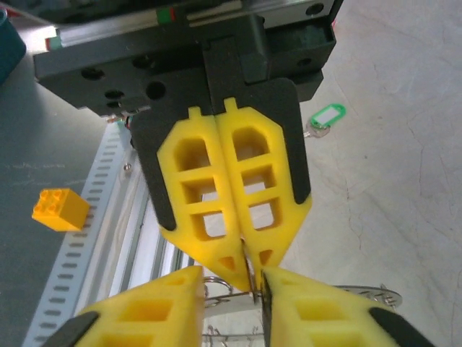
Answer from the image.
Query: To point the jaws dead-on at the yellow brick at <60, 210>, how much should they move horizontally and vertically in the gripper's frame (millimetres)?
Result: 169 millimetres left, 83 millimetres down
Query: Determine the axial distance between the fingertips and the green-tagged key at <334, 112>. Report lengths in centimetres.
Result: 27 centimetres
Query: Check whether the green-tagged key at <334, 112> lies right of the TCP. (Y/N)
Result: Y
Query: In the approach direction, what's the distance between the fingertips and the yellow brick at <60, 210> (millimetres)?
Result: 167 millimetres
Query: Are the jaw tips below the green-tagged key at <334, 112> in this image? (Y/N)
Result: Y
